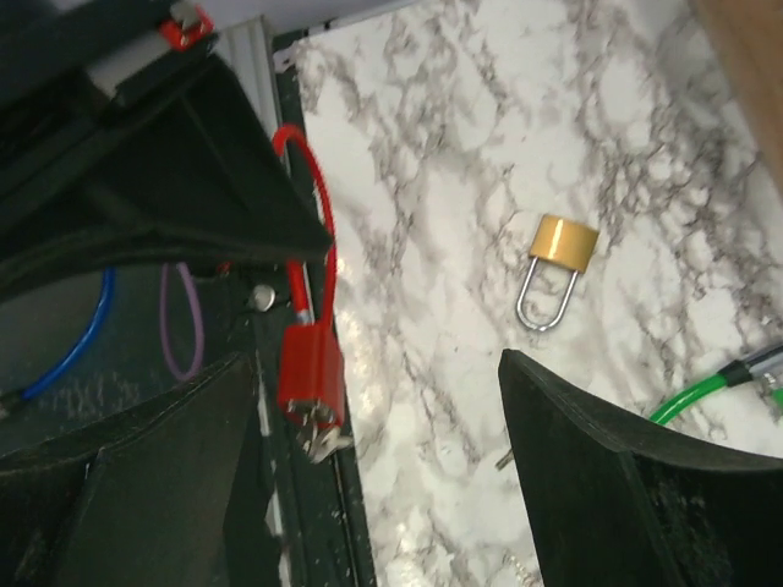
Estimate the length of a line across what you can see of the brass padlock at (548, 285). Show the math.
Physical size ≈ 11.3 cm
Endpoints: (533, 329), (572, 221)
Apparent size = √((572 − 533)² + (329 − 221)²) = 115 px
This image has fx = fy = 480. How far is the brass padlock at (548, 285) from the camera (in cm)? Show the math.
Distance from the camera = focal length × physical size / apparent size = 480 × 11.3 / 115 = 47.2 cm
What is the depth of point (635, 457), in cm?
6.5
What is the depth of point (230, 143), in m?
0.166
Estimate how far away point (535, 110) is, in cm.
52.5
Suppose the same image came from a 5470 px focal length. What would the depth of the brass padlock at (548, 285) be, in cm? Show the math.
Distance from the camera = focal length × physical size / apparent size = 5470 × 11.3 / 115 = 537.5 cm
